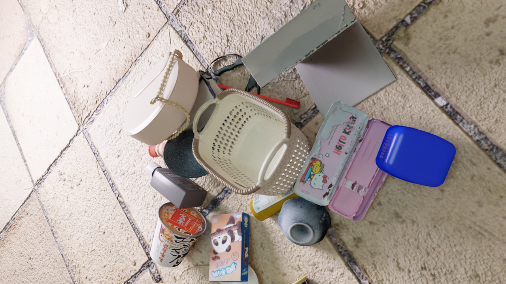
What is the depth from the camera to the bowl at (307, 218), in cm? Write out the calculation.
Edges: (279, 212), (326, 232)
Real span parallel to the image plane: about 10.4 cm
Span in pixels = sqrt((326 - 279)^2 + (232 - 212)^2) = 51 px
Focal length: about 360 px
Depth = focal length * real span / span in pixels = 360 * 10.4 / 51 = 73.4 cm
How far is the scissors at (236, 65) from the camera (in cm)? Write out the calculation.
Edges: (260, 36), (260, 93)
Real span parallel to the image plane: about 13.9 cm
Span in pixels = 93 - 36 = 57 px
Depth = focal length * real span / span in pixels = 360 * 13.9 / 57 = 87.8 cm
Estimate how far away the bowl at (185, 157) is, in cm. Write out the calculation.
Edges: (182, 131), (198, 177)
Real span parallel to the image plane: about 12.1 cm
Span in pixels = sqrt((198 - 182)^2 + (177 - 131)^2) = 49 px
Depth = focal length * real span / span in pixels = 360 * 12.1 / 49 = 88.9 cm
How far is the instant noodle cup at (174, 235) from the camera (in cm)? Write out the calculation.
Edges: (184, 208), (171, 267)
Real span parallel to the image plane: about 14.9 cm
Span in pixels = sqrt((184 - 171)^2 + (267 - 208)^2) = 60 px
Depth = focal length * real span / span in pixels = 360 * 14.9 / 60 = 89.4 cm
